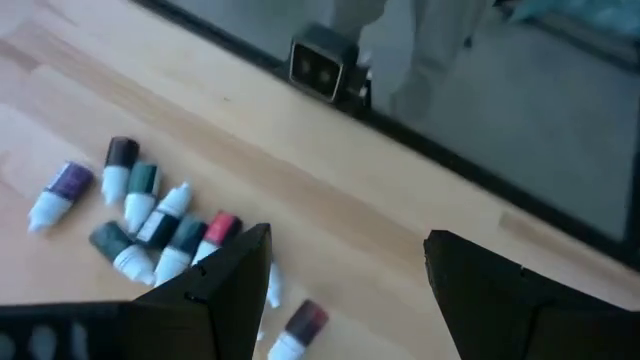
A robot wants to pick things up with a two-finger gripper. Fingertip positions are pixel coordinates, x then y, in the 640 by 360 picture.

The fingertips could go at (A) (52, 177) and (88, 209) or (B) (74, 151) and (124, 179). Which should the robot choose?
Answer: A

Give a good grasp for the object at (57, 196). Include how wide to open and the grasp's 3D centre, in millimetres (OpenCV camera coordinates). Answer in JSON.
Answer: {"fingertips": [[38, 189], [88, 211]], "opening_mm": 38, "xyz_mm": [-175, 12, 216]}

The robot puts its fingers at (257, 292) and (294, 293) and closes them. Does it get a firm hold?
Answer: Yes

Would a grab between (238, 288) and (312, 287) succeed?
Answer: Yes

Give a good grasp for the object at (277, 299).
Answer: [[254, 286], [297, 284]]

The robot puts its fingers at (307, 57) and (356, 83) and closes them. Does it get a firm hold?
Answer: No

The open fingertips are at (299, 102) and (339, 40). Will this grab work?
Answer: Yes

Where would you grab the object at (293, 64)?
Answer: [[279, 66], [376, 79]]

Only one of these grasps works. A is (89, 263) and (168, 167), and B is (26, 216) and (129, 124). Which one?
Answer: A

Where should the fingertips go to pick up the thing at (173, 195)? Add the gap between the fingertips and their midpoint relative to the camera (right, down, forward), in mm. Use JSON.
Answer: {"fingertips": [[91, 272], [193, 171]], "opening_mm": 89, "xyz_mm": [-120, 24, 218]}

